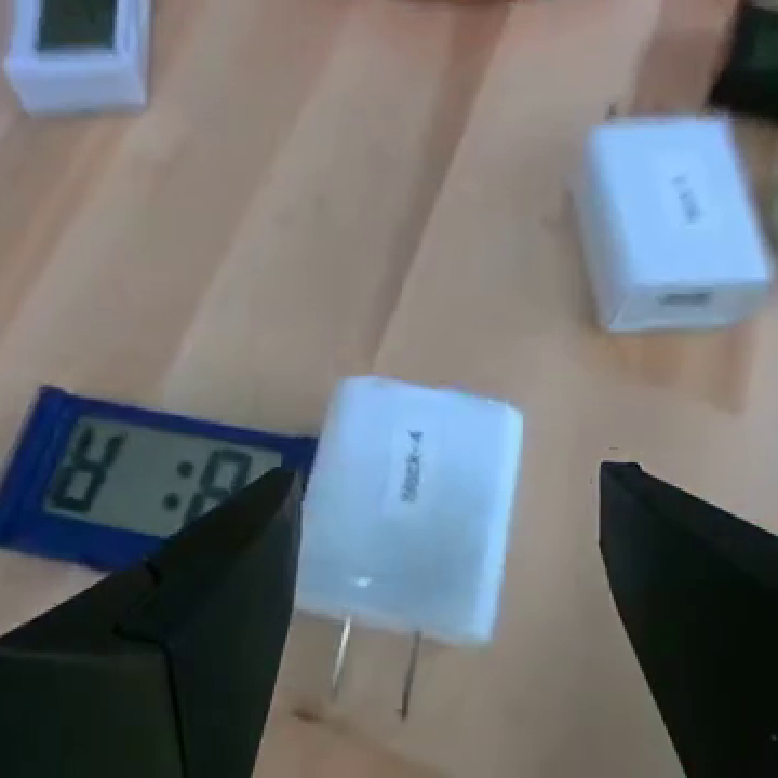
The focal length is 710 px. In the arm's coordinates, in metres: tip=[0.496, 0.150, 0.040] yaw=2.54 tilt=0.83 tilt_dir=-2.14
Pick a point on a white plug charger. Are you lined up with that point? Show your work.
White plug charger: at (416, 526)
Spot straight below the gripper: (462, 536)
Offset right in the picture: about -0.008 m
Offset up in the picture: about 0.002 m
Picture right, in the arm's axes = (cos(yaw), sin(yaw)) = (cos(2.54), sin(2.54)) = (-0.824, 0.566)
Picture up, in the arm's axes = (-sin(yaw), cos(yaw)) = (-0.566, -0.824)
Move = offset right * picture right + offset up * picture up = -0.008 * (-0.824, 0.566) + 0.002 * (-0.566, -0.824) = (0.005, -0.006) m
Target = tip + move = (0.496, 0.150) + (0.005, -0.006) = (0.501, 0.144) m
Length of the move = sqrt(0.005^2 + (-0.006)^2) = 0.008 m
Lined up (within 0.02 m)? 0.008 < 0.02, so yes
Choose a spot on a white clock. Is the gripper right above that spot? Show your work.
White clock: at (78, 52)
Spot straight below the gripper: (462, 536)
Offset right in the picture: about -0.101 m
Offset up in the picture: about 0.138 m
Picture right, in the arm's axes = (cos(yaw), sin(yaw)) = (cos(2.54), sin(2.54)) = (-0.824, 0.566)
Picture up, in the arm's axes = (-sin(yaw), cos(yaw)) = (-0.566, -0.824)
Move = offset right * picture right + offset up * picture up = -0.101 * (-0.824, 0.566) + 0.138 * (-0.566, -0.824) = (0.005, -0.171) m
Target = tip + move = (0.496, 0.150) + (0.005, -0.171) = (0.501, -0.021) m
Length of the move = sqrt(0.005^2 + (-0.171)^2) = 0.171 m
Lined up (within 0.02 m)? 0.171 >= 0.02, so no
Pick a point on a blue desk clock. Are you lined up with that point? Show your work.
Blue desk clock: at (135, 487)
Spot straight below the gripper: (462, 536)
Offset right in the picture: about -0.067 m
Offset up in the picture: about 0.015 m
Picture right, in the arm's axes = (cos(yaw), sin(yaw)) = (cos(2.54), sin(2.54)) = (-0.824, 0.566)
Picture up, in the arm's axes = (-sin(yaw), cos(yaw)) = (-0.566, -0.824)
Move = offset right * picture right + offset up * picture up = -0.067 * (-0.824, 0.566) + 0.015 * (-0.566, -0.824) = (0.047, -0.050) m
Target = tip + move = (0.496, 0.150) + (0.047, -0.050) = (0.543, 0.100) m
Length of the move = sqrt(0.047^2 + (-0.050)^2) = 0.069 m
Lined up (within 0.02 m)? 0.069 >= 0.02, so no
